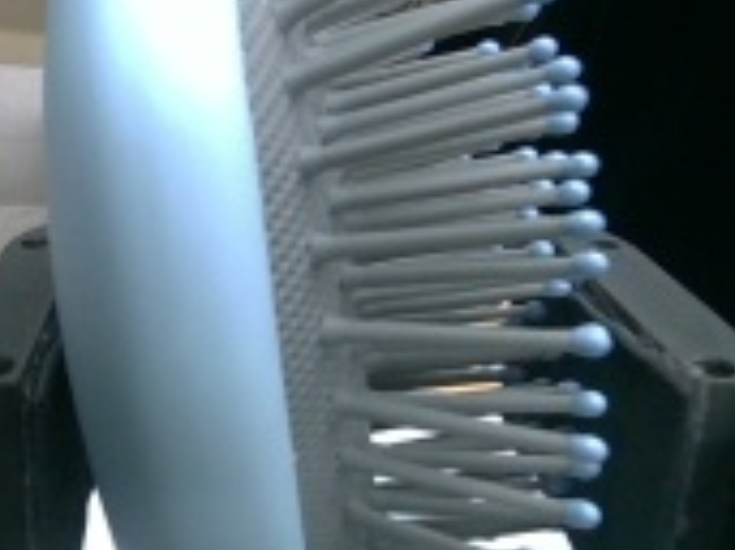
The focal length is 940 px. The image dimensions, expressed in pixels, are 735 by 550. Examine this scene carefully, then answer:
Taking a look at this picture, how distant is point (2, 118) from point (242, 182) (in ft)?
6.357

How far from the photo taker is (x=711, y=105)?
139.3 cm

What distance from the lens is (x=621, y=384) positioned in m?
0.087

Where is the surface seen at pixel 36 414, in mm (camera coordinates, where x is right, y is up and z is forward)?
(-27, -12, 74)

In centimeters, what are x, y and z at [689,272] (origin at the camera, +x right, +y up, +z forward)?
(45.1, 0.5, 143.0)

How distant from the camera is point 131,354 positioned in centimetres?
6.7

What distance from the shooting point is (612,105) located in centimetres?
145.7

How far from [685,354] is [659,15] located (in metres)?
1.426

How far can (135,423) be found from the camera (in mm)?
68

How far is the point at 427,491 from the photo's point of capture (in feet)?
0.280

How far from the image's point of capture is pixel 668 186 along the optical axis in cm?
145.1

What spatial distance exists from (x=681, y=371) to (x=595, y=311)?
0.011 m

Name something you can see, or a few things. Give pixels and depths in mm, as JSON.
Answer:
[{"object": "hairbrush", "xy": [182, 255], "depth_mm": 66}]

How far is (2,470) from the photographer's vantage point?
0.073 m

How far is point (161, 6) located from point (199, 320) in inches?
0.92
